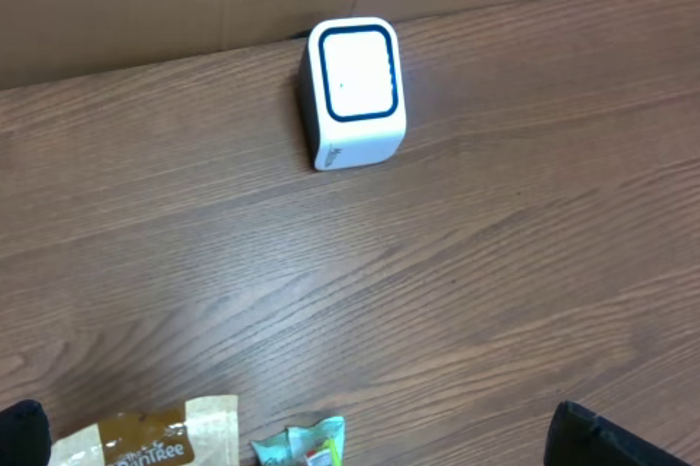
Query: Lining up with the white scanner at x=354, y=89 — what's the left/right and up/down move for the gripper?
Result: 5.9cm right, then 2.4cm up
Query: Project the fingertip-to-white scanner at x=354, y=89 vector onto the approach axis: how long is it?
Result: roughly 39.7cm
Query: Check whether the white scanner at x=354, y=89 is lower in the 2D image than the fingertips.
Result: no
